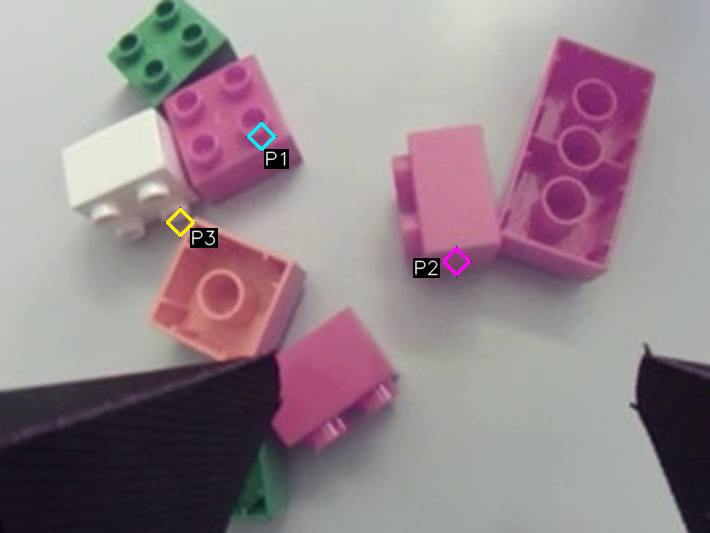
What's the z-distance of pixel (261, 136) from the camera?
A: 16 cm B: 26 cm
A: 16 cm
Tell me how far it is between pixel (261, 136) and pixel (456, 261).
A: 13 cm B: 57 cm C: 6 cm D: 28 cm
C: 6 cm
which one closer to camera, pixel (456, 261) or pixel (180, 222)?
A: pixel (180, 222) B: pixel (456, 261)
B: pixel (456, 261)
